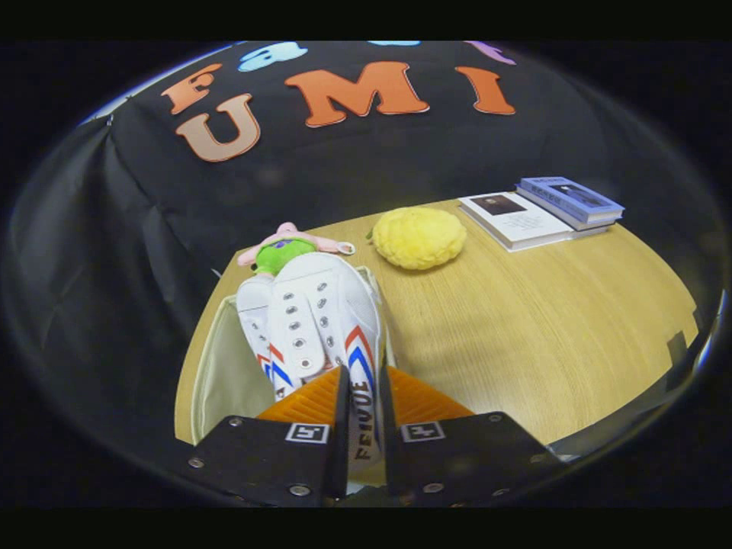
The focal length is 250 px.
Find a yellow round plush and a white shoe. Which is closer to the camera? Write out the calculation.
Yellow round plush: at (419, 233), depth ≈ 39.7 cm
White shoe: at (324, 317), depth ≈ 16.2 cm
Comparison: 16.2 < 39.7
Closer to the camera: white shoe
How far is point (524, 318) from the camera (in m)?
0.320
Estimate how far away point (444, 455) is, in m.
0.055
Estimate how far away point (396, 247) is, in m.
0.418
